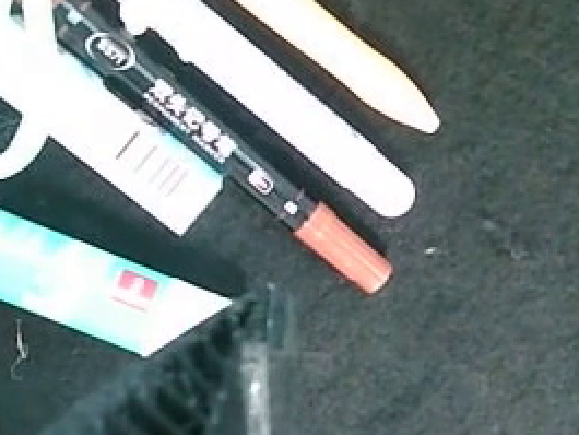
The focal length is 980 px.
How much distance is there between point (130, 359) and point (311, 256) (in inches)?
2.11

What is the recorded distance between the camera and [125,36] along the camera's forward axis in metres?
0.234

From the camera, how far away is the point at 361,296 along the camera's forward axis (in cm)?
25.3

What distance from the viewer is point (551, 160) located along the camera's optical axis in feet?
0.803

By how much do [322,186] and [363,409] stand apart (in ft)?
0.201

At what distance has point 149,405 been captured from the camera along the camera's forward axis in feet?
0.380

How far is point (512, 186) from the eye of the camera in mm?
246

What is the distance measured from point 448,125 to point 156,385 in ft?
0.465

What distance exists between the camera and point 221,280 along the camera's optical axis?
25.2 cm

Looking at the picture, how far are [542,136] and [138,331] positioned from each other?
110mm

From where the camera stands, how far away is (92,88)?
0.761 feet

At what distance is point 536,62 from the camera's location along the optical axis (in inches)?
9.41

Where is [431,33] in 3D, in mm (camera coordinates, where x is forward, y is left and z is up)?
(237, -35, 45)

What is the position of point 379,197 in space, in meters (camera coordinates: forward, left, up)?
(0.244, -0.022, 0.005)

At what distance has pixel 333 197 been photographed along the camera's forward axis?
0.809 ft

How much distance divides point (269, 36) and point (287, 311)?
7.0 cm

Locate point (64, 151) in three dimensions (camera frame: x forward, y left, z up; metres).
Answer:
(0.244, 0.055, 0.016)
